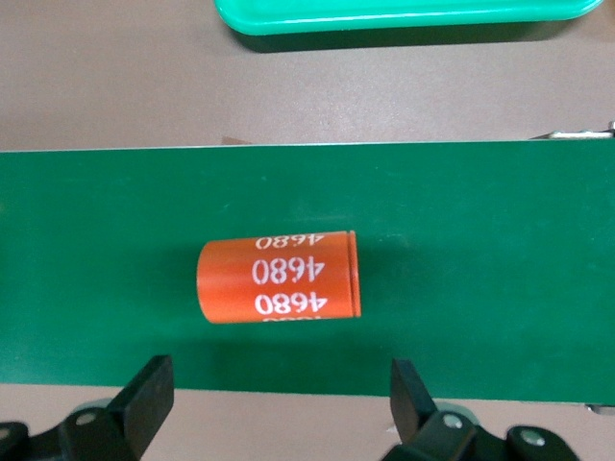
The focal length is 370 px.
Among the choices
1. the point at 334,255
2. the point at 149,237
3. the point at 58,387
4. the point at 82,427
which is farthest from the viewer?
the point at 58,387

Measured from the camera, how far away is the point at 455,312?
210 millimetres

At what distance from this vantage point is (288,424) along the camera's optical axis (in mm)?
308

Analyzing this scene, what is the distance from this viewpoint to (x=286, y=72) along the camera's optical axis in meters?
0.272

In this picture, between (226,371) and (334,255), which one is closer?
(334,255)

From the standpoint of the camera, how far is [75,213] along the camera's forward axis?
0.223m

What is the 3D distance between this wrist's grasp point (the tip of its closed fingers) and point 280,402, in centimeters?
16.4

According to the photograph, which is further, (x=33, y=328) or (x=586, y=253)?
(x=33, y=328)

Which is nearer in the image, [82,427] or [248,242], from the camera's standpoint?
[82,427]

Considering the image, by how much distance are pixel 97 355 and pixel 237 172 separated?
0.146m

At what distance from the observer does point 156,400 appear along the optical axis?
0.439 feet

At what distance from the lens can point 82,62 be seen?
28.7cm

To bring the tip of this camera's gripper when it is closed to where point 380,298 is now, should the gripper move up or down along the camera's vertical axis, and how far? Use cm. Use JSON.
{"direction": "up", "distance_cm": 2.2}

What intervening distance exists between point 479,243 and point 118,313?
217 mm

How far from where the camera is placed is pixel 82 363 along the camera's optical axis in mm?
233

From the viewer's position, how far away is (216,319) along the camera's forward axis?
0.179m

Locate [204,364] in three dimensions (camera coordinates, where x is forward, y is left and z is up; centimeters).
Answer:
(22.5, 6.4, -8.0)

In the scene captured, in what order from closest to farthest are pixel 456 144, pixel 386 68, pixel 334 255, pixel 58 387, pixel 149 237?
pixel 334 255 → pixel 456 144 → pixel 149 237 → pixel 386 68 → pixel 58 387

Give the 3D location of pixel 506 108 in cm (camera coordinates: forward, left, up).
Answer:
(26.1, -14.0, 8.8)

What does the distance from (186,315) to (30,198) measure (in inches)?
4.70

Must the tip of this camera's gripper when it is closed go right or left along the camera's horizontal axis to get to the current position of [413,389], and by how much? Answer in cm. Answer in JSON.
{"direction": "right", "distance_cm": 4.5}

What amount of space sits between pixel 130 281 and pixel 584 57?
13.16 inches

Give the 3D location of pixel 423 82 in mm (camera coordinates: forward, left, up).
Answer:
(264, -81, 107)

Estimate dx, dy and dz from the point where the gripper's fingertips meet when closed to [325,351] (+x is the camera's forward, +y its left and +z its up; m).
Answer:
(0.055, -0.020, -0.011)

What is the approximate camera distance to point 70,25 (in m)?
0.284

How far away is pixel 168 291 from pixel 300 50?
0.627ft

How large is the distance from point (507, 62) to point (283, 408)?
0.313 m
